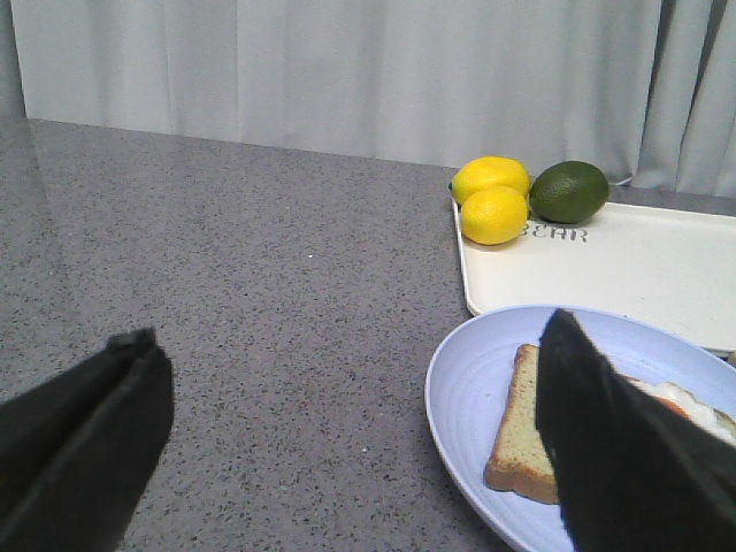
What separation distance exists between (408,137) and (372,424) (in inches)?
18.81

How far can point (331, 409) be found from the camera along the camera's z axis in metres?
0.357

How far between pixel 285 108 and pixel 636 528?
709mm

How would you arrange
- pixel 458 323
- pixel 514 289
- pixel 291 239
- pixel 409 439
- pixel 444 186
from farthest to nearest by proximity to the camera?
pixel 444 186 → pixel 291 239 → pixel 514 289 → pixel 458 323 → pixel 409 439

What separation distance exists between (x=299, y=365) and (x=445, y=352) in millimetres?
101

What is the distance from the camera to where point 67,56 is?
28.43 inches

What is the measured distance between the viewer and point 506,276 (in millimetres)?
517

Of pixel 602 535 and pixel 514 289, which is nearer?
pixel 602 535

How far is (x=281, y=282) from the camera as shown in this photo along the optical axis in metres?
0.477

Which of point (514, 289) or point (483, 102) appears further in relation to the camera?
point (483, 102)

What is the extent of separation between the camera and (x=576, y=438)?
92 mm

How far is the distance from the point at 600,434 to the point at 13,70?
0.860 metres

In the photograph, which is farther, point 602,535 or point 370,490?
point 370,490

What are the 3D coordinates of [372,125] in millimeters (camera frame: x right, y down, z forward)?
(4, -164, 742)

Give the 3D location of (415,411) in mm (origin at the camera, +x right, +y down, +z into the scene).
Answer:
(30, 103, 363)

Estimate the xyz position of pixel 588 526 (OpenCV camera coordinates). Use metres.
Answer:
(0.034, 0.043, 0.089)

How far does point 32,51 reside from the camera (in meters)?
0.722

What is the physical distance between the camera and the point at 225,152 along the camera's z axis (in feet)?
2.403

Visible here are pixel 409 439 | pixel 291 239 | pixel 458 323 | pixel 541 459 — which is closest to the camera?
pixel 541 459

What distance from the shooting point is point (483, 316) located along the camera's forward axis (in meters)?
0.405

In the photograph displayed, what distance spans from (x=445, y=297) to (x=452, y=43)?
1.171 feet

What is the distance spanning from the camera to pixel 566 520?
9.6cm

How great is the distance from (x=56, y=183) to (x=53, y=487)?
62.0cm
